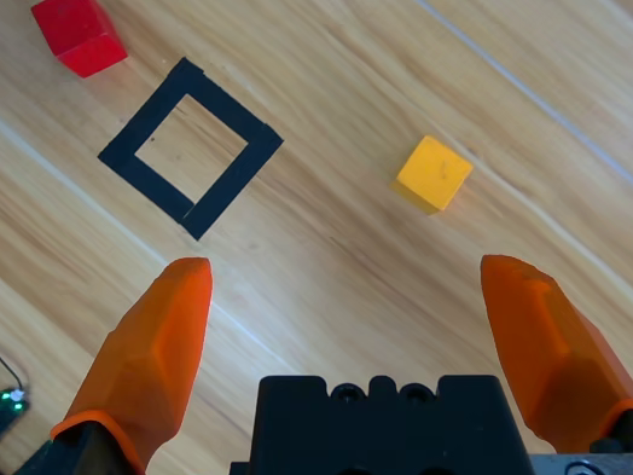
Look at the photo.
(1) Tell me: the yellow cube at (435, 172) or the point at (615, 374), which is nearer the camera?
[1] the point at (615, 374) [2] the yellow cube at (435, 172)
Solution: 1
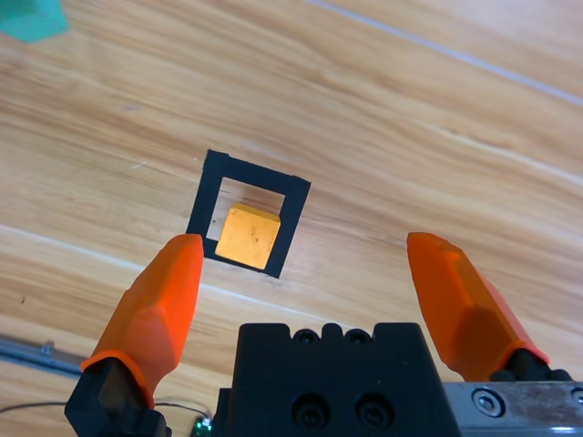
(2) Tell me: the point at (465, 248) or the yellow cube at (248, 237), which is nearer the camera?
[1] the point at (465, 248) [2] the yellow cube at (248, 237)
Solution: 2
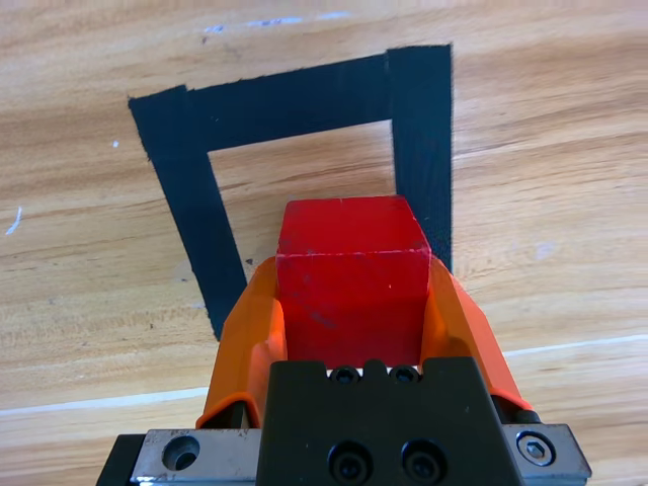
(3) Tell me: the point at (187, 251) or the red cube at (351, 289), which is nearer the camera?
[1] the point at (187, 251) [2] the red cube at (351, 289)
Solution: 2
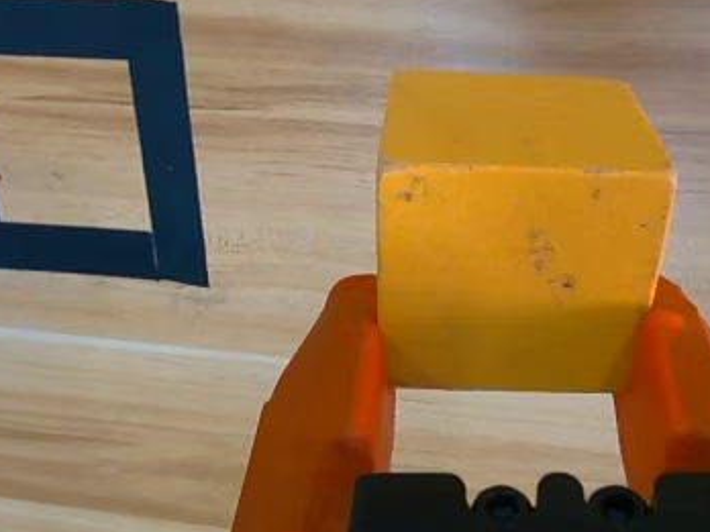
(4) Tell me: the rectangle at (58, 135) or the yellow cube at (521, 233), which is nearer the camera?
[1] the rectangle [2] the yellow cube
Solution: 2
